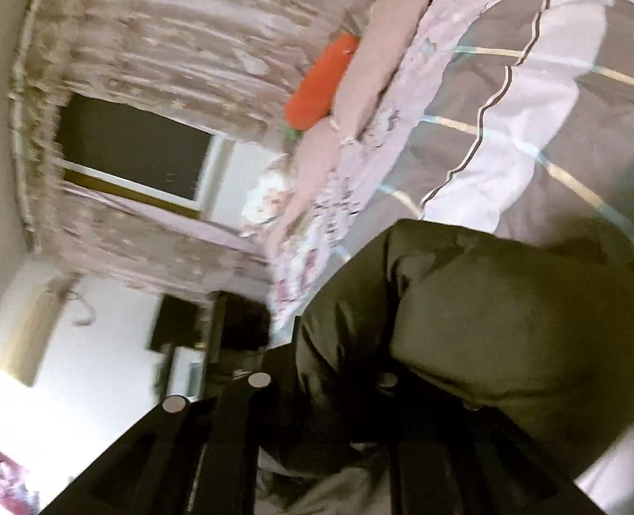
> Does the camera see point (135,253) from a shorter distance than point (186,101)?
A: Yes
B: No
B: No
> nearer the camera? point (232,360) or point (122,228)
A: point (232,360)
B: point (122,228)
B: point (122,228)
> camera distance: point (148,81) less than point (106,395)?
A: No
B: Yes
B: Yes
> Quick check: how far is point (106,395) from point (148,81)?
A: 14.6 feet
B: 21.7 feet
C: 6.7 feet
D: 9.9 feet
C: 6.7 feet
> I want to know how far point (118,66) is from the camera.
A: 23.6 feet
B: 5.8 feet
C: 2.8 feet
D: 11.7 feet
C: 2.8 feet
